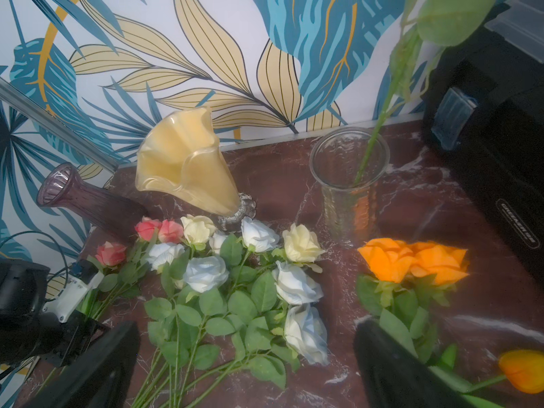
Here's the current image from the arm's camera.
Compared with the fingertips, the smooth orange tulip seen at (387, 254) sits off to the side by 8 inches right.
The approach-axis offset between the TCP and the smooth orange tulip seen at (387, 254) is 8 inches.
